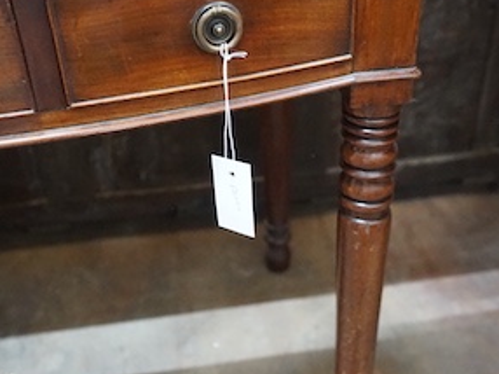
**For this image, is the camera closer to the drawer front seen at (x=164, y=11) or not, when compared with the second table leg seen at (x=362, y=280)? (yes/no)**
yes

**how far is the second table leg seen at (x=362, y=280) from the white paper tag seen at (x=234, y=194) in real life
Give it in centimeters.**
Best guess: 21.2 cm.

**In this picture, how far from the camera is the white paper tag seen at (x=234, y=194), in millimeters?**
1437 mm.

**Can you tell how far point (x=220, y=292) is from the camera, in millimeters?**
It's roughly 2161 mm from the lens.

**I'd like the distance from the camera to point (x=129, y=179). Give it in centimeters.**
225.0 cm.

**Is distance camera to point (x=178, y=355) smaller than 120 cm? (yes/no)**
no

